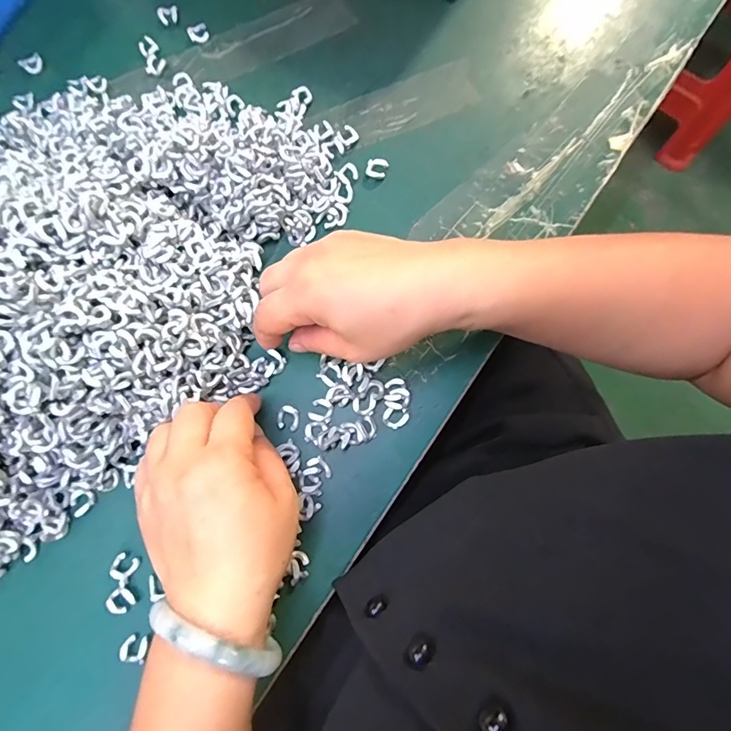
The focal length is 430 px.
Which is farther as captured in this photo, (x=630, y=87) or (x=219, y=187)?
(x=630, y=87)

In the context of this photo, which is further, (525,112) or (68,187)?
(525,112)

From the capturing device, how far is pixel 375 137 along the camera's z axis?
33.0cm

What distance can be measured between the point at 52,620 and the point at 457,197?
39.5 centimetres

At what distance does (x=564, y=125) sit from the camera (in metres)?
0.331

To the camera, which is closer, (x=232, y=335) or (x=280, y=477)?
(x=280, y=477)

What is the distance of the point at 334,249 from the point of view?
0.767ft

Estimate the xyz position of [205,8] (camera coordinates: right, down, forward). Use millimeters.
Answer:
(-131, -292, 355)

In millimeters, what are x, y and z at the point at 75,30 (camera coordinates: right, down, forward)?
(-239, -276, 358)

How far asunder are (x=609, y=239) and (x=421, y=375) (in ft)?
0.446

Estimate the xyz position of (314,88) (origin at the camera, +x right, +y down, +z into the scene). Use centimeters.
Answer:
(-4.0, -21.6, 34.0)

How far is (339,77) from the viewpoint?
345 millimetres

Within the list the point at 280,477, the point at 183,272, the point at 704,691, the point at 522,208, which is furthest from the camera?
the point at 522,208

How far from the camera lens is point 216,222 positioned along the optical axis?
0.973ft

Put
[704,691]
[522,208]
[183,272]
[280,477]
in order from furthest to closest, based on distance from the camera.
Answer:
[522,208], [183,272], [280,477], [704,691]

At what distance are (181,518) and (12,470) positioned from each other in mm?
140

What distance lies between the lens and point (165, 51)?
35.0 cm

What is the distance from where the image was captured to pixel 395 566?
22.9cm

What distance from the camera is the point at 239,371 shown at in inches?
11.15

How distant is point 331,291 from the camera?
21.7 centimetres

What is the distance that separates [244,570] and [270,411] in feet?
0.358

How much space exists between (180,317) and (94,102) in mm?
213

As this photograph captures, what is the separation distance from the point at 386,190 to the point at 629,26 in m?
0.239
